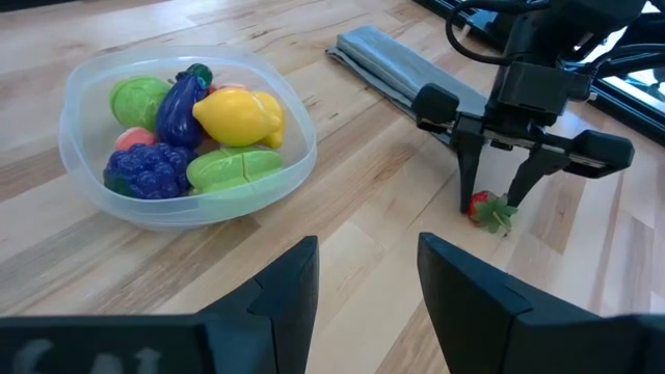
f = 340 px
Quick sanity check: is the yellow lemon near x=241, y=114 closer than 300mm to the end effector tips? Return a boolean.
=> true
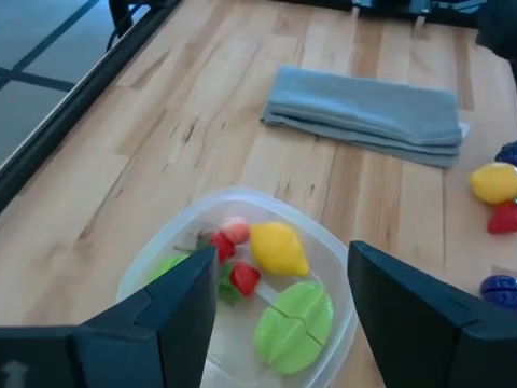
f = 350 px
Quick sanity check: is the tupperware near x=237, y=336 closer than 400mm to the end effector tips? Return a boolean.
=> true
